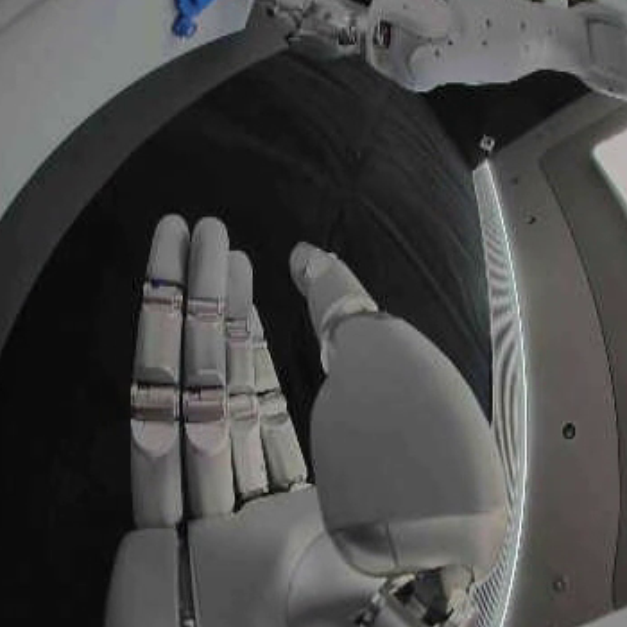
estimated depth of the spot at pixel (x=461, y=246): 128.0 centimetres
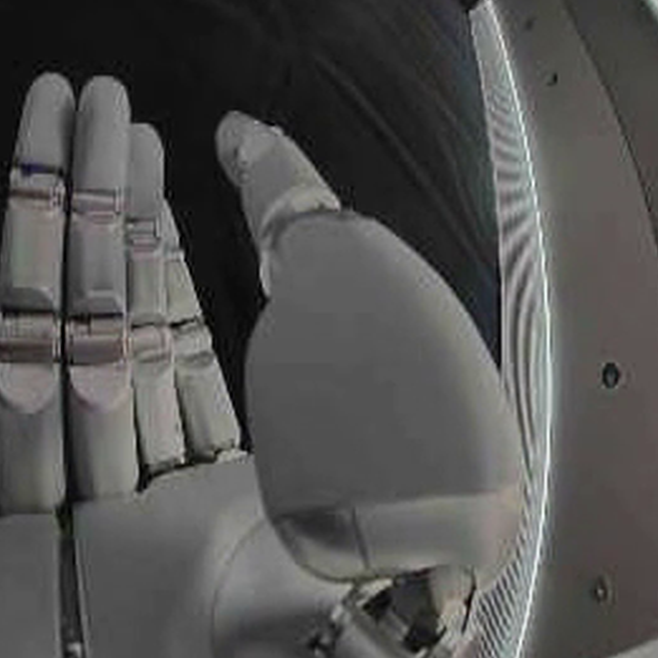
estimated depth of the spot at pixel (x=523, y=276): 135.4 centimetres
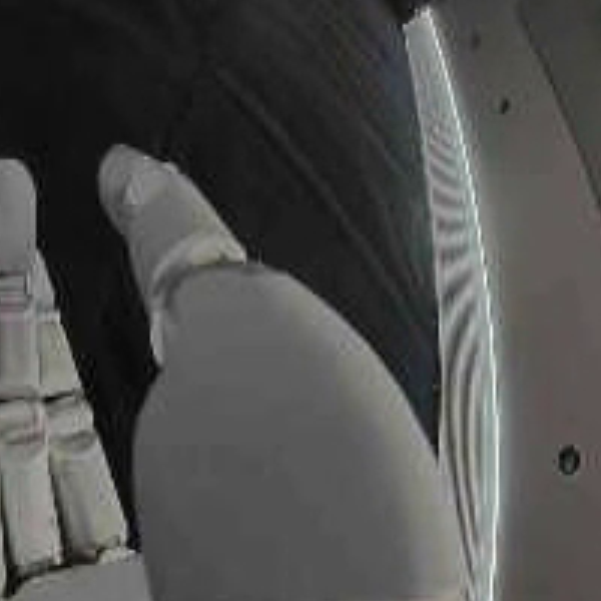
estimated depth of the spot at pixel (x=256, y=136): 90.3 centimetres
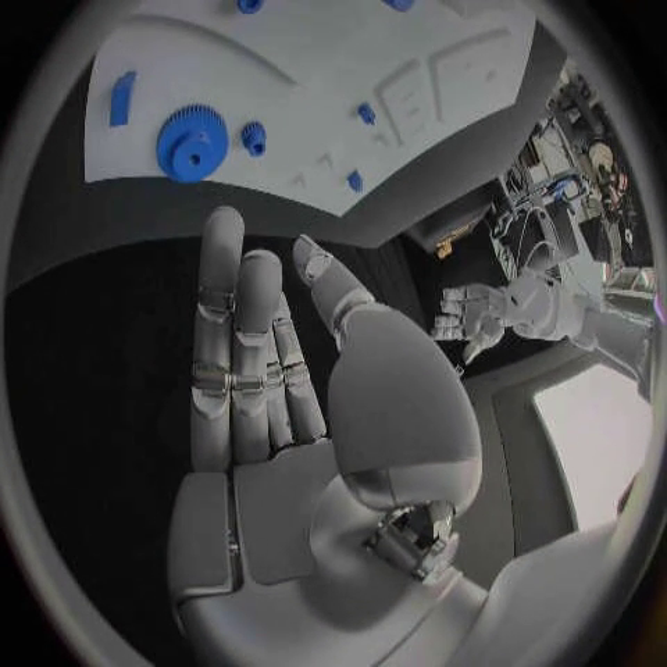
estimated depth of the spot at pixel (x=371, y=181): 27.9 centimetres
